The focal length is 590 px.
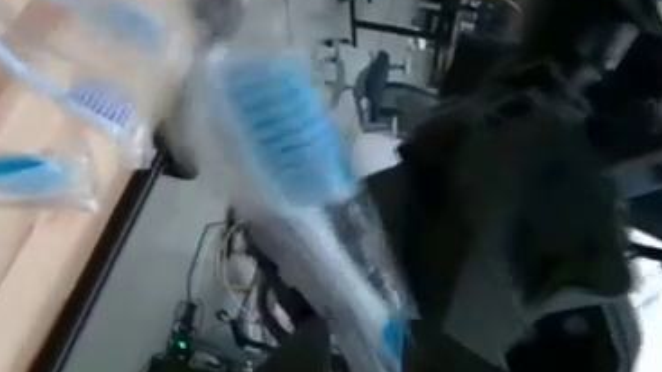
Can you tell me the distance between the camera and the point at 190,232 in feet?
9.714

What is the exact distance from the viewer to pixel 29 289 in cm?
47.8

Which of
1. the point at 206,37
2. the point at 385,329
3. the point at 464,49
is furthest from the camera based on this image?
the point at 206,37

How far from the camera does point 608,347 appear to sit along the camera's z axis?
0.208m

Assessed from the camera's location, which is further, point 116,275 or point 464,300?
point 116,275

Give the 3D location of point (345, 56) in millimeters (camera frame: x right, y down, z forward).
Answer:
(122, -1144, 5407)

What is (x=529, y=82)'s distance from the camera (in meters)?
0.215

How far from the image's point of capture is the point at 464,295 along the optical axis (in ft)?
0.437

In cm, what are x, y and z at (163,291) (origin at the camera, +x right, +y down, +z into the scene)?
(-81.9, 51.7, 278.9)

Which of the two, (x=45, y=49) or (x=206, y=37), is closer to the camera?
(x=45, y=49)

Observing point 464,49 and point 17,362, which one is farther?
point 17,362

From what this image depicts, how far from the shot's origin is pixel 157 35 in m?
0.606

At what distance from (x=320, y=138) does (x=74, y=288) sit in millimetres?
518

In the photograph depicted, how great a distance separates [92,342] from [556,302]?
7.908 feet

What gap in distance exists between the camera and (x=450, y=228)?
0.478ft

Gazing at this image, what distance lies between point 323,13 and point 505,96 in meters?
4.537

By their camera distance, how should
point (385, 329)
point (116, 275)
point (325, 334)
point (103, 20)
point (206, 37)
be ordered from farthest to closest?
point (206, 37), point (116, 275), point (103, 20), point (385, 329), point (325, 334)

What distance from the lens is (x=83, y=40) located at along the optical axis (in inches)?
19.33

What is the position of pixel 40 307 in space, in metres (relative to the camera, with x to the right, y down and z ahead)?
(-0.258, 0.108, 0.500)

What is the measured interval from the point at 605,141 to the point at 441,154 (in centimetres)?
4.6

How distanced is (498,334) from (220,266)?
3.443 m

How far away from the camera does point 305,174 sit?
0.100 meters

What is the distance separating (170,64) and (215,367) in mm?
2631
